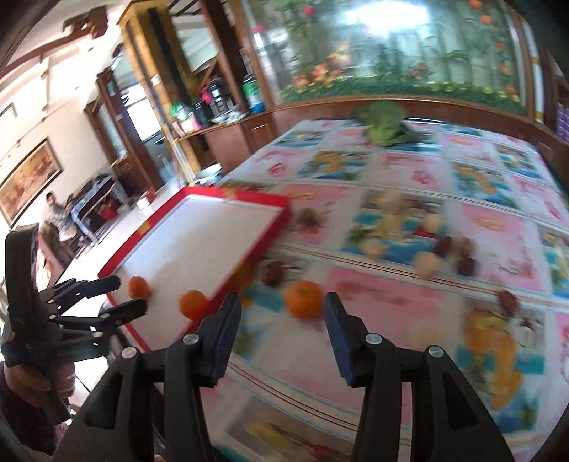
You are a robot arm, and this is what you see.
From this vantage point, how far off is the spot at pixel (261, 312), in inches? ~8.2 inches.
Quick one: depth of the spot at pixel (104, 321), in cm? ~12.3 centimeters.
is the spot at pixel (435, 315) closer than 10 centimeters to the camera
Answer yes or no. No.
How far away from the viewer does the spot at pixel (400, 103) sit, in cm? ~90.4 centimeters.
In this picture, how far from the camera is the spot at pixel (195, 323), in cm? ~18.6 centimeters.
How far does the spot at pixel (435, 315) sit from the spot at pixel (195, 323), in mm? ~220 millimeters.
